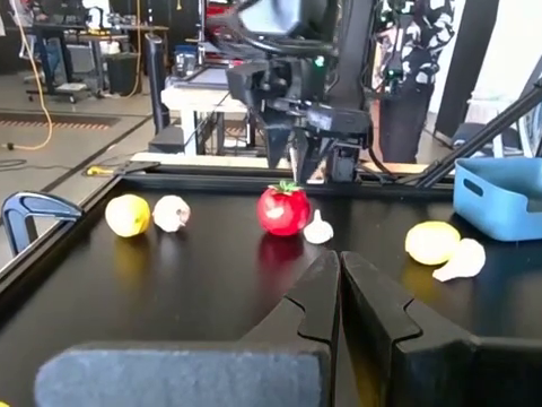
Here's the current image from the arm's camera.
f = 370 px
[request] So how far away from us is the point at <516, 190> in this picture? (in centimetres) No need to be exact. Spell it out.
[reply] Fifty-seven centimetres
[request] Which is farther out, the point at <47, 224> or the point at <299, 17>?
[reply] The point at <47, 224>
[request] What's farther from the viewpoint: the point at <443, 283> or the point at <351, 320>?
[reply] The point at <443, 283>
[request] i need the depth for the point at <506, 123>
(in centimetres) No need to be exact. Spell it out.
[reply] Fifty-six centimetres
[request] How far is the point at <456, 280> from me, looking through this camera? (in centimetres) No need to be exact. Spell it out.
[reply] Thirty-nine centimetres
